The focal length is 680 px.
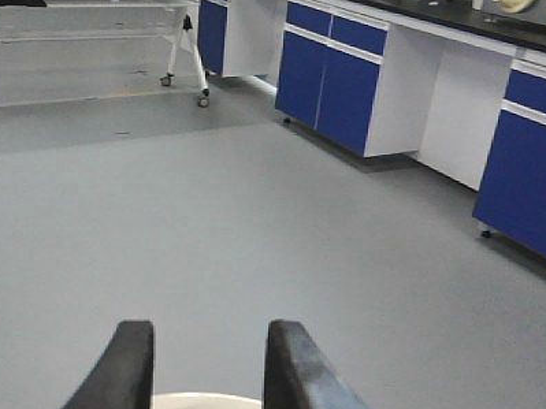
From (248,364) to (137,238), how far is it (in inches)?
29.86

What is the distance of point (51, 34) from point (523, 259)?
97.32 inches

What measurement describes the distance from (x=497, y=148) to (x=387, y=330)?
2.886ft

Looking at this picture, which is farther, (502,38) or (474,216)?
(474,216)

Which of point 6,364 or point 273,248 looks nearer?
point 6,364

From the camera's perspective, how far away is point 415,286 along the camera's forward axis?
2.278 m

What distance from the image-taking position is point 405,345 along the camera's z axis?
1961mm

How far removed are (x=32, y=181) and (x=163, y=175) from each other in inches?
21.58

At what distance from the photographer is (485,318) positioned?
7.019 ft

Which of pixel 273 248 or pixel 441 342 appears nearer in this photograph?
pixel 441 342

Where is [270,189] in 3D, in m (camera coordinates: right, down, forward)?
(-0.013, -0.066, 2.881)

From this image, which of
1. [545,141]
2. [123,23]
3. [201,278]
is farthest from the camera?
[123,23]

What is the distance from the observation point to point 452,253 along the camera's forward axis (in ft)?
8.281

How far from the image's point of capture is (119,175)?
284.5cm

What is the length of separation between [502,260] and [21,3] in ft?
7.957

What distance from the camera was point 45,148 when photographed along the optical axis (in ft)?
10.003

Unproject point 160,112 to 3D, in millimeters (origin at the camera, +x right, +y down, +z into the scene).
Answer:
(-619, -510, 3700)

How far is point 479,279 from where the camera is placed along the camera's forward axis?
236.4 cm

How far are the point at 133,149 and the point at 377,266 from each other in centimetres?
135.3

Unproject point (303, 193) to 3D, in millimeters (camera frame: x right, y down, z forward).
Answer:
(125, -48, 2887)

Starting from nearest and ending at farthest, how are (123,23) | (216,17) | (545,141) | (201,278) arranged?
(201,278) < (545,141) < (123,23) < (216,17)

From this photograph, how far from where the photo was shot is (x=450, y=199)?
298.6 cm

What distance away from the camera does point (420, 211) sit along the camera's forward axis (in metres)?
2.837
